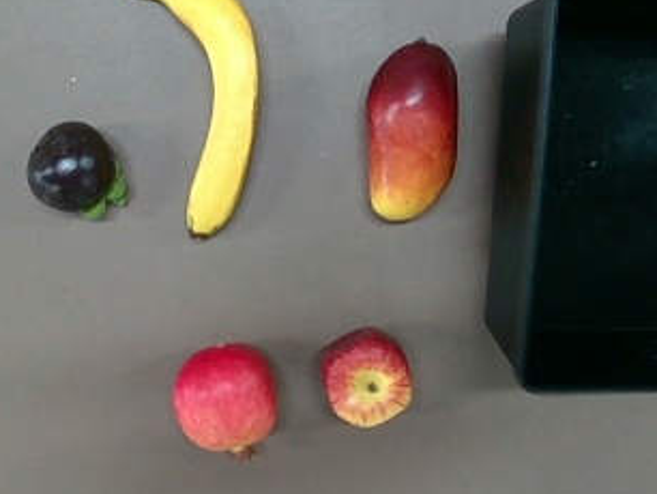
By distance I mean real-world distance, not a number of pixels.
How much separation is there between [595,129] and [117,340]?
1.279 feet

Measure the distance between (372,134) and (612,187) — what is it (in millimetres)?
191

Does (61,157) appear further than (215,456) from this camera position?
No

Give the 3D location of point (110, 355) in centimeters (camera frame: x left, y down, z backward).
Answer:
(16.9, 8.4, -63.0)

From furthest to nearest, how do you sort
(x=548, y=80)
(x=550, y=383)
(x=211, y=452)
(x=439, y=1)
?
1. (x=211, y=452)
2. (x=439, y=1)
3. (x=550, y=383)
4. (x=548, y=80)

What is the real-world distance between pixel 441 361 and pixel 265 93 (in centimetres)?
24.3

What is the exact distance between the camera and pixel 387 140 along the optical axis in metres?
0.570

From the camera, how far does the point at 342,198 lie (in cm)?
62.3

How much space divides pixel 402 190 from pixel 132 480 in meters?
0.313

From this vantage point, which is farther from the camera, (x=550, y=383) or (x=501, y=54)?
(x=501, y=54)

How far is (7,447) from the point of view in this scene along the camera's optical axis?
2.089 ft

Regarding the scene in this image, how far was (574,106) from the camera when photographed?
2.037 ft

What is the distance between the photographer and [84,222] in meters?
0.614

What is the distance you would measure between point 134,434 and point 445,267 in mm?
275

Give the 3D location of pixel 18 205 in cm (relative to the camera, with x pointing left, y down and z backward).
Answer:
(23.1, -3.1, -60.8)

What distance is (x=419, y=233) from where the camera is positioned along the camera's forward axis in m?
0.631

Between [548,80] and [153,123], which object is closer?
[548,80]

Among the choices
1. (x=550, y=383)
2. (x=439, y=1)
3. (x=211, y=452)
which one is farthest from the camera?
(x=211, y=452)

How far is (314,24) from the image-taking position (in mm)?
602

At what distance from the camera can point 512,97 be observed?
57.3 cm

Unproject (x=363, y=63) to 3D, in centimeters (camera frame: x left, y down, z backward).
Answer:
(-2.4, -13.1, -60.9)

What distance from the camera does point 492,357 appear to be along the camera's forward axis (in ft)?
2.131

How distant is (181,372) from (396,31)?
0.289 metres
